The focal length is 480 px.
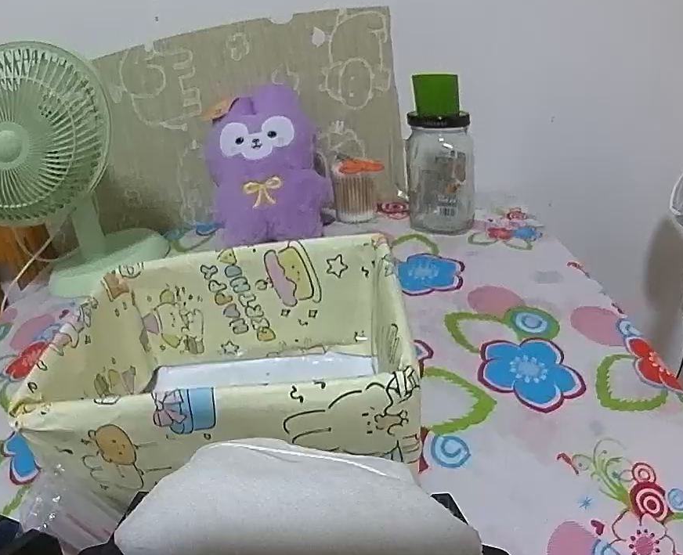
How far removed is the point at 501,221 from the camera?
0.594 metres

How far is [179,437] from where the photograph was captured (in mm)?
190

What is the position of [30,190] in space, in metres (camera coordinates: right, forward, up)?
(-0.323, 0.433, 0.109)

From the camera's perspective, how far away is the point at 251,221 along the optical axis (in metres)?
0.550

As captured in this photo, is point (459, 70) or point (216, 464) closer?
point (216, 464)

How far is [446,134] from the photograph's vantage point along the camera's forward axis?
51.7cm

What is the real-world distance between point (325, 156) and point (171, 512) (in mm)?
623

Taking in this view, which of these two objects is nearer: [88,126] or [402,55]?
[88,126]

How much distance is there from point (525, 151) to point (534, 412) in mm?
488

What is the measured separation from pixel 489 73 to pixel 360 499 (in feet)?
2.169

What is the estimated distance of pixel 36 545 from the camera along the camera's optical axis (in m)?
0.101

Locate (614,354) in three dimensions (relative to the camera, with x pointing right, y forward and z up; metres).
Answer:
(0.218, 0.337, -0.050)

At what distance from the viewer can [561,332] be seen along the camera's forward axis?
0.371 metres

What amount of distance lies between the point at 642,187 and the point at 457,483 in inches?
26.75

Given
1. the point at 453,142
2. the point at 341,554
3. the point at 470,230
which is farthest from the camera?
the point at 470,230

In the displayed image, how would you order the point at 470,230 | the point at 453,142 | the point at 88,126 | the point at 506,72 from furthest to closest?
the point at 506,72 → the point at 470,230 → the point at 453,142 → the point at 88,126

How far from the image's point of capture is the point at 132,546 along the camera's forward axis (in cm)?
7.5

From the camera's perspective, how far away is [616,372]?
31.9 cm

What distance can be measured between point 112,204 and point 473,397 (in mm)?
601

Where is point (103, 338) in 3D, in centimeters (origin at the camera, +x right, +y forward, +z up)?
(-15.4, 28.5, -3.5)

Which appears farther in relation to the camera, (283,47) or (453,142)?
(283,47)

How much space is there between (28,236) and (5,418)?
41.1 cm

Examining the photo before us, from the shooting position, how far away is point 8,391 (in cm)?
36.6
